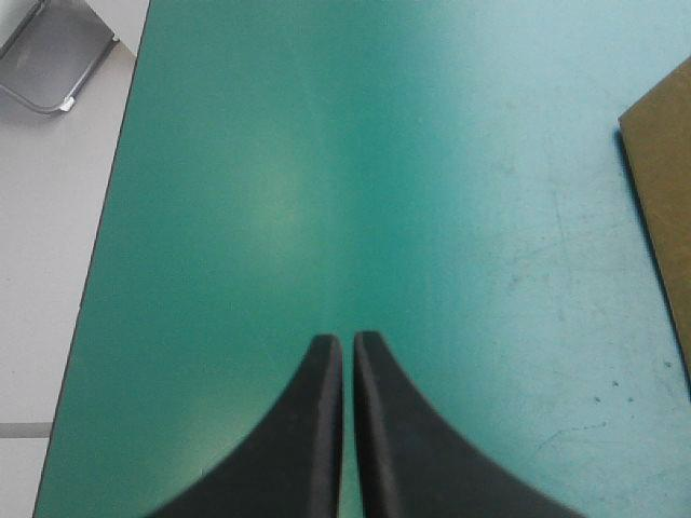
Question: Is the spot at pixel (625, 385) less than 210 millimeters out from the lens?
Answer: no

Question: Is the spot at pixel (158, 100) less than 510 millimeters out from the lens?
Answer: yes

Question: Is the spot at pixel (390, 453) less than 30 millimeters out from the lens?
Answer: no

